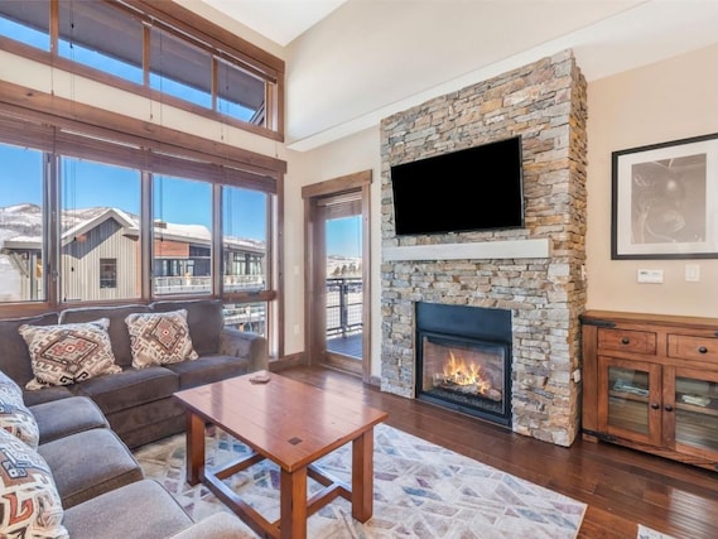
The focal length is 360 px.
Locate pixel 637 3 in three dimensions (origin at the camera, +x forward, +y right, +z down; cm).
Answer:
(210, 161, -154)

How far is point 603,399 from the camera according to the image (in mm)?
2589

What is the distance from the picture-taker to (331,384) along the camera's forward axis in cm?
394

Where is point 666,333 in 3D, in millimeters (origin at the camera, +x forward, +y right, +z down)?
(2346, 1983, 416)

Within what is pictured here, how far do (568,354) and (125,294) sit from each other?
374 centimetres

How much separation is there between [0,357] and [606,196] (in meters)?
4.52

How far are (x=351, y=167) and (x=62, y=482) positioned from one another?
3.67 meters

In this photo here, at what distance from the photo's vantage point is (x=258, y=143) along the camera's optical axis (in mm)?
4230

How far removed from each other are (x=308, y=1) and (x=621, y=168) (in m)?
3.38

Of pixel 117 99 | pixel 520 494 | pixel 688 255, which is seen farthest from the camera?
pixel 117 99

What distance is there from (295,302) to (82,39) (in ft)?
10.8

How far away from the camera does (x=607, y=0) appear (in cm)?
219

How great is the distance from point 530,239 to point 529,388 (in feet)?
3.73

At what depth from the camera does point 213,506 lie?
1.89 m

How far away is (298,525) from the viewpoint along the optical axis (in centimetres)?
148

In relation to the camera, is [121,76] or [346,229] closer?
[121,76]

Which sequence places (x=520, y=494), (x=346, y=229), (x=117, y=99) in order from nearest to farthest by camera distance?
(x=520, y=494) → (x=117, y=99) → (x=346, y=229)

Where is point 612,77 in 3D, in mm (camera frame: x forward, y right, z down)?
(2831, 1976, -1496)

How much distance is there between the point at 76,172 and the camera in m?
2.96

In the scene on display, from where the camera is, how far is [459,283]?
3.16 m

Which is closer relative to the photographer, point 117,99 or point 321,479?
point 321,479

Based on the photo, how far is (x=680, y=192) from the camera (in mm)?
2577
